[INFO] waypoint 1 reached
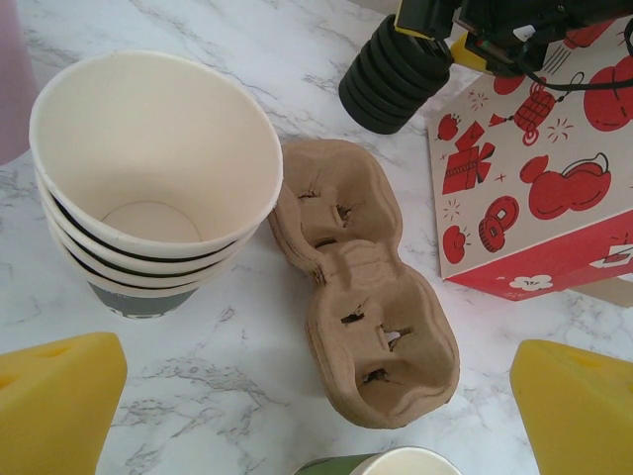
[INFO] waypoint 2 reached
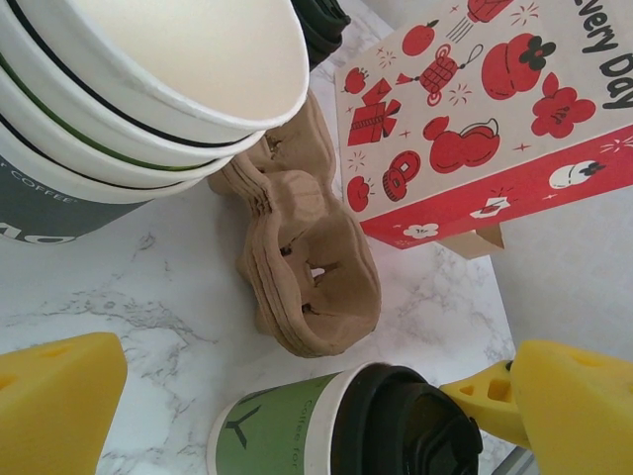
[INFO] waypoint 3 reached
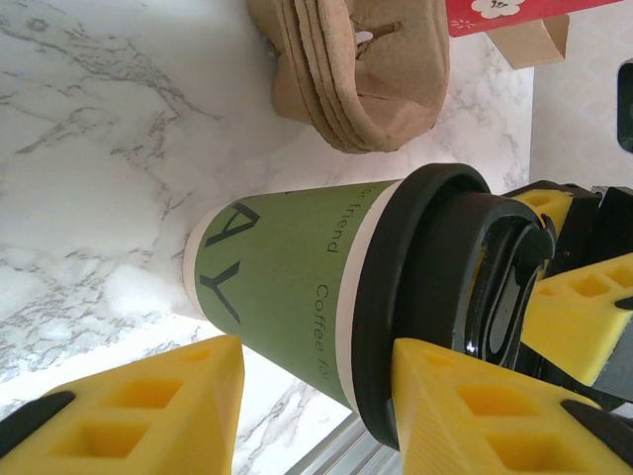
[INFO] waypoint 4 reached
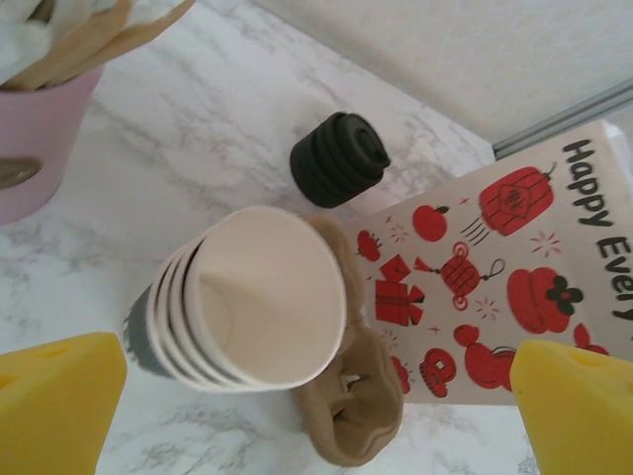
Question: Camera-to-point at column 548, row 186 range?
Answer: About 303 mm

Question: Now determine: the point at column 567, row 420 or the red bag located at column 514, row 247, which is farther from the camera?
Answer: The red bag located at column 514, row 247

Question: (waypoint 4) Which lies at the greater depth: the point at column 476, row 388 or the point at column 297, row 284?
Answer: The point at column 476, row 388

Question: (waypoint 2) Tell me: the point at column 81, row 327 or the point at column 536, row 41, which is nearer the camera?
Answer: The point at column 81, row 327

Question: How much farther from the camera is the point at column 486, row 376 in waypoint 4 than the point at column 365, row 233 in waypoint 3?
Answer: 251 mm

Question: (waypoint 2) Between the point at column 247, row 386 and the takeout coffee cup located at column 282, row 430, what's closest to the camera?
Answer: The takeout coffee cup located at column 282, row 430

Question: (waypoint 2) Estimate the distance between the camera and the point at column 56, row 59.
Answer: About 86 mm

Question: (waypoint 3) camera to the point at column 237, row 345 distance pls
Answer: About 88 mm

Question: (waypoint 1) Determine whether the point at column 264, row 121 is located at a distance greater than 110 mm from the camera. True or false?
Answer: True

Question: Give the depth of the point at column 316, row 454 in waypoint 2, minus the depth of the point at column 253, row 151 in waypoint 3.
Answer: -33 mm

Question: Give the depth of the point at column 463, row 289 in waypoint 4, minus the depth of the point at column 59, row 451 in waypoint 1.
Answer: 290 mm

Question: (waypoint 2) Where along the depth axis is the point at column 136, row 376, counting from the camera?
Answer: About 213 mm

